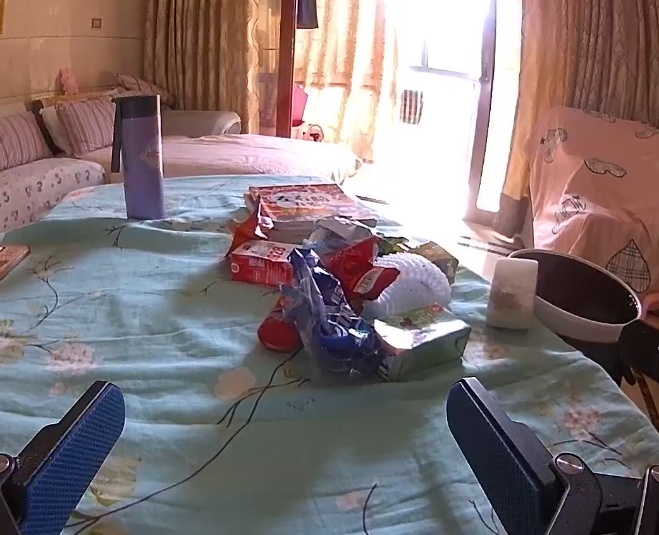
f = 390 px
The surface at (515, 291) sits 35.8 centimetres from the camera.
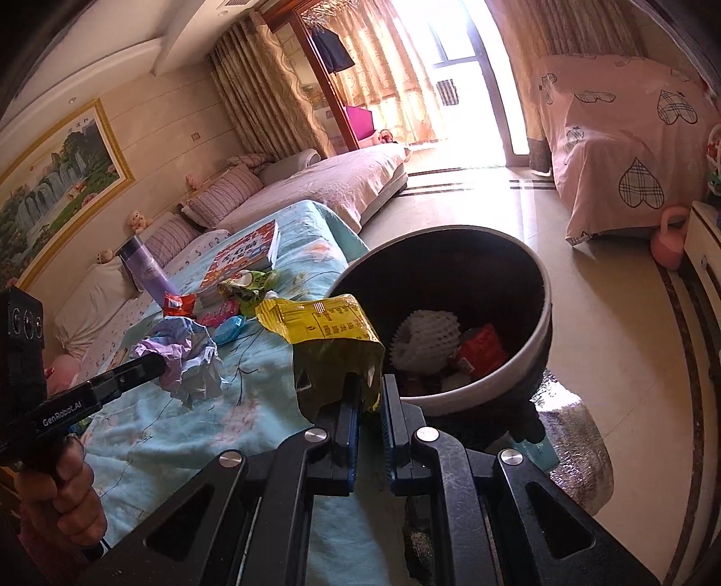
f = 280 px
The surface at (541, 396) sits 38.2 centimetres from the camera.
